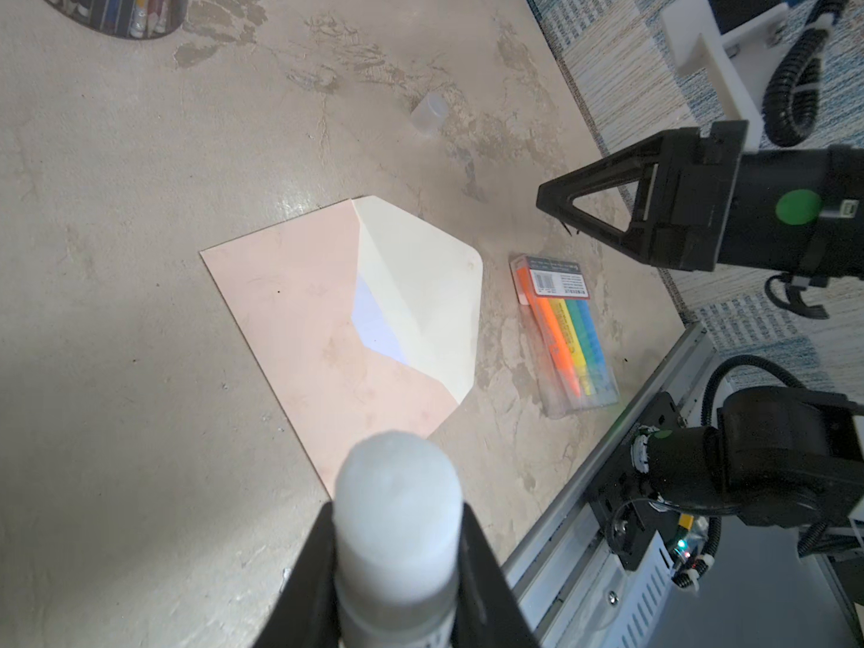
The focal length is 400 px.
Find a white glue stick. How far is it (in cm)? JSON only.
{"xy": [399, 497], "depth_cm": 6.8}
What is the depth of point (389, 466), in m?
0.071
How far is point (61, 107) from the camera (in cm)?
20.5
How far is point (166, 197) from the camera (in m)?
0.221
